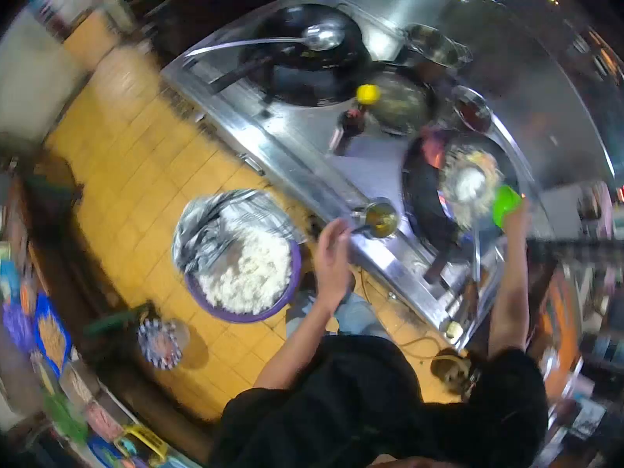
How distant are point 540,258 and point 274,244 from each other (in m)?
1.227

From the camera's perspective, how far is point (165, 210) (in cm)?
120.9

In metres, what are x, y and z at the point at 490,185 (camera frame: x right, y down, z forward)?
(0.604, -0.164, 0.638)

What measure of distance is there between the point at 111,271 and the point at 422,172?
198.6cm

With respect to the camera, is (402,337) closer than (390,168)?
No

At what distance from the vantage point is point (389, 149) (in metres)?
0.686

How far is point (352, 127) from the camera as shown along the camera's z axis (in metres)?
0.545

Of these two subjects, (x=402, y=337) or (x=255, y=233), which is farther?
(x=402, y=337)

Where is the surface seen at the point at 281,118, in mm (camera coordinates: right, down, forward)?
(-97, -362, 693)

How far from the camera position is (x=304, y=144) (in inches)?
27.97

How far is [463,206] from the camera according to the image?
2.215 feet

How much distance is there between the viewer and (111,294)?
107.0cm

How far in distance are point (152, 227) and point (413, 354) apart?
1855mm

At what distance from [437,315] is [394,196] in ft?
1.303

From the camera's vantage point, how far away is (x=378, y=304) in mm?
1389

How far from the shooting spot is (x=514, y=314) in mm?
302

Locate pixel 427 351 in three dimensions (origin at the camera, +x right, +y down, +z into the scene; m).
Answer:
(0.782, 0.797, 1.357)

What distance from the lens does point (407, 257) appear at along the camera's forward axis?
740mm

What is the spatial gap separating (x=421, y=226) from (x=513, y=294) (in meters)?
0.383

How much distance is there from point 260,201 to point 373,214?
1.101 ft
